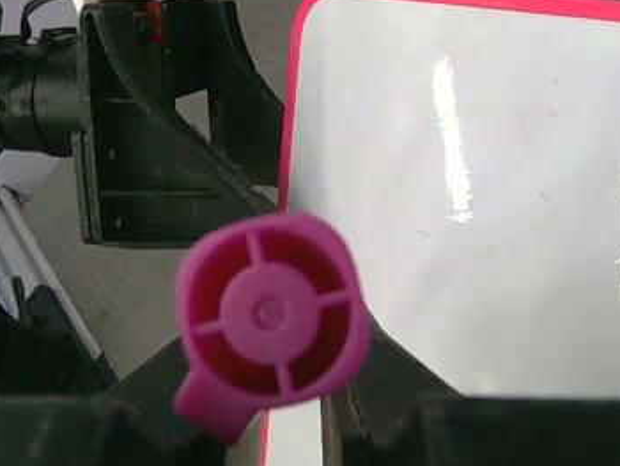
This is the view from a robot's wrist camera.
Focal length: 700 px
Of the point at (x=521, y=158) and the marker located at (x=268, y=323), the shallower in depth is the marker located at (x=268, y=323).
Judging by eye, the point at (x=264, y=39) is 23.5 in from the camera.
Behind the point at (x=463, y=16), at a greater camera distance, sits the point at (x=153, y=318), by 12.3 in.
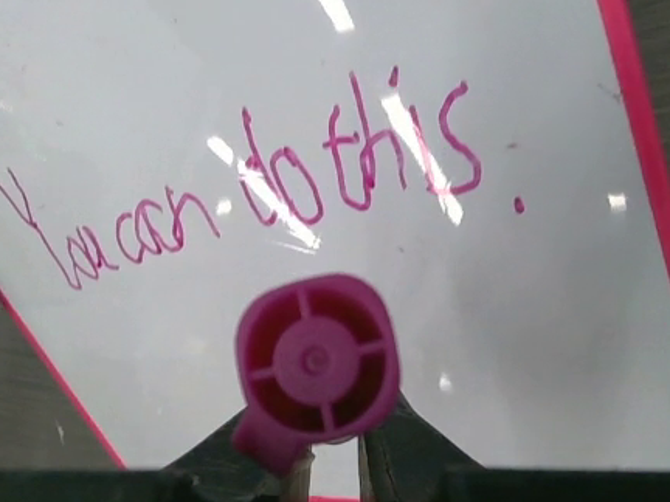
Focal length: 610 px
Of the point at (x=264, y=41) and the pink-purple marker located at (x=314, y=358), the shallower in depth is the pink-purple marker located at (x=314, y=358).
Judging by eye, the point at (x=222, y=140) is 8.9 in from the camera.
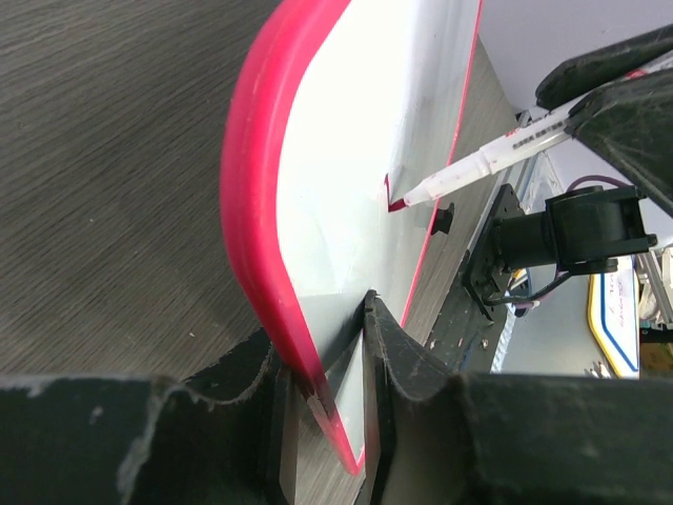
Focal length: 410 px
Of the marker located at (x=484, y=162) and the short pink stroke located at (x=388, y=196), the shallower in depth is the marker.
Judging by eye, the whiteboard located at (x=346, y=127) is 3.7 in from the camera.
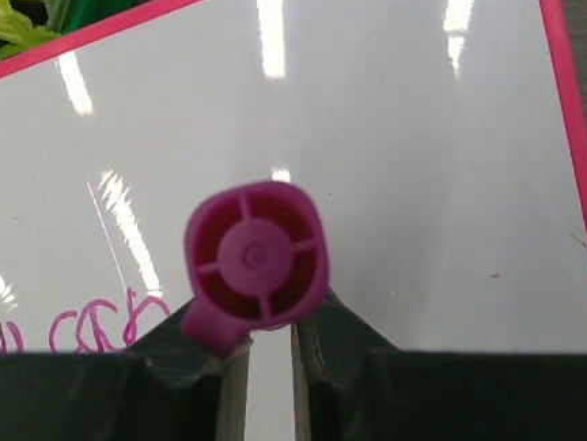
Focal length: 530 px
Of the whiteboard located at (x=386, y=82) and the purple marker located at (x=256, y=256), the shallower in depth is the purple marker.
Judging by eye, the point at (x=190, y=327) is 3.5 in from the camera.
